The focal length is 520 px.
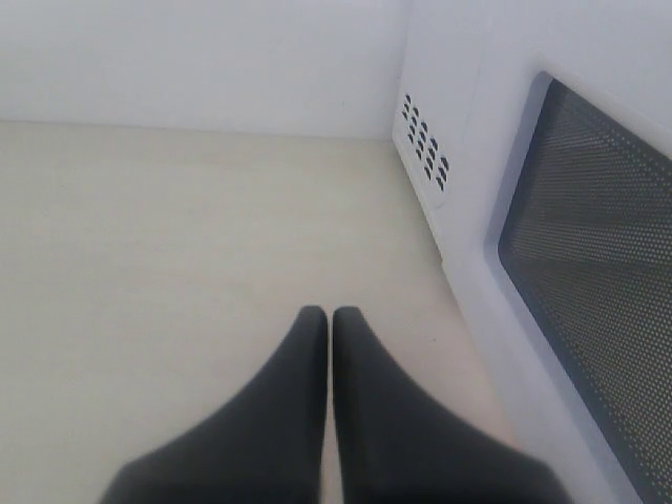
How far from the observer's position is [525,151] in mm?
323

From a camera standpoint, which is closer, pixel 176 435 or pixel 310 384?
pixel 310 384

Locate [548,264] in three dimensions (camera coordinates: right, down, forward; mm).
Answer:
(122, 20, 296)

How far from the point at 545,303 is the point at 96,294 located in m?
0.322

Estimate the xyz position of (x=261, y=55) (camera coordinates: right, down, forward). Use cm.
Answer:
(-8.5, -20.5, 61.4)

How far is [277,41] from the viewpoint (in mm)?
605

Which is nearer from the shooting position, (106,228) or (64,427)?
(64,427)

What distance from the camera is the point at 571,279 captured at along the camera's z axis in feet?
0.903

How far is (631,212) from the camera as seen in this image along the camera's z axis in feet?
0.752

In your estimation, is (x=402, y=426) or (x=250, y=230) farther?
(x=250, y=230)

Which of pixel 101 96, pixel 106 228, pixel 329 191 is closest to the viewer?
pixel 106 228

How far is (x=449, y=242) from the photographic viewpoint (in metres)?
0.432

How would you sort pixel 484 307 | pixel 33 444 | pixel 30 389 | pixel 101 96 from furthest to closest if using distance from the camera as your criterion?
pixel 101 96 → pixel 484 307 → pixel 30 389 → pixel 33 444

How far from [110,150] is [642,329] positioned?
57.0 centimetres

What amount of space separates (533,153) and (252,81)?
16.08 inches

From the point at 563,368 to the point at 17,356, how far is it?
33.9cm

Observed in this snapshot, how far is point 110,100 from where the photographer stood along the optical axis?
2.093ft

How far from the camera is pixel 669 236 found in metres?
0.210

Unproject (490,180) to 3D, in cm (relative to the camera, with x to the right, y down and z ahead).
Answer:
(11.1, -3.4, 36.7)

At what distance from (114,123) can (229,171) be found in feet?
0.598

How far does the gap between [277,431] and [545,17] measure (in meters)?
0.298

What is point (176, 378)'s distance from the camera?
1.112 feet

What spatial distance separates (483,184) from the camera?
14.81 inches
